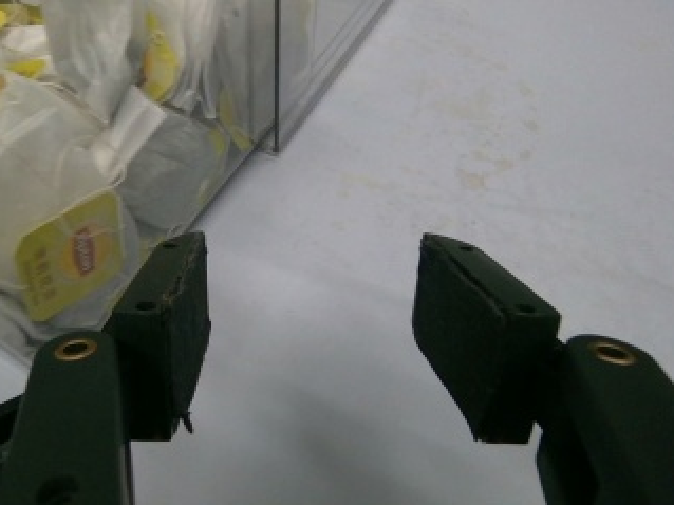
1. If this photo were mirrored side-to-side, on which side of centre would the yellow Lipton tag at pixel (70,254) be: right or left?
right
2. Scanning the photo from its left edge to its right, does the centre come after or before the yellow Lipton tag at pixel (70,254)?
after
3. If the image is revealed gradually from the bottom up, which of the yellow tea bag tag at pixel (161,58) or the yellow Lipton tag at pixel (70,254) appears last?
the yellow tea bag tag
